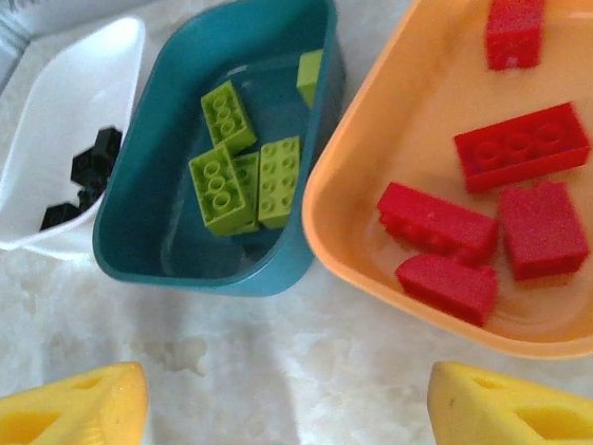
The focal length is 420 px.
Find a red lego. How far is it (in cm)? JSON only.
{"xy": [544, 142], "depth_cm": 22.9}
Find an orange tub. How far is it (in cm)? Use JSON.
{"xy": [429, 90], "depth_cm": 29.2}
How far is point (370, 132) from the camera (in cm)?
25.9
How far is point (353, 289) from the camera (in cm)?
26.9
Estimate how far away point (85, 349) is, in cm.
35.1
